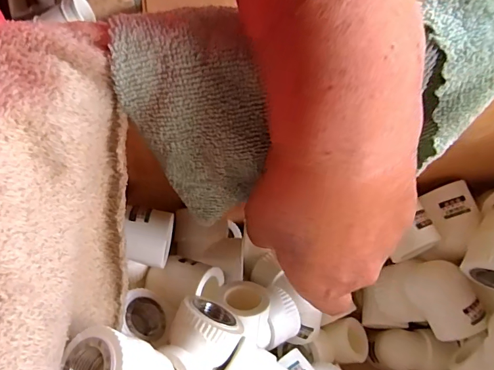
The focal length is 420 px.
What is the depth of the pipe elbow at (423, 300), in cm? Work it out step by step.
Edge pixels: (361, 311), (485, 312)
True size: about 9.4 cm
Size in pixels = sqrt((485 - 361)^2 + (312 - 311)^2) = 124 px
Depth = focal length * true size / size in pixels = 420 * 9.4 / 124 = 31.8 cm
